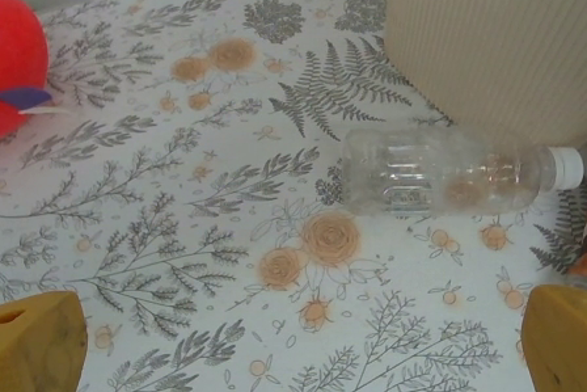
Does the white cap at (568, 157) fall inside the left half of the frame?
no
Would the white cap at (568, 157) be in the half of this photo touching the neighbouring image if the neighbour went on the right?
yes
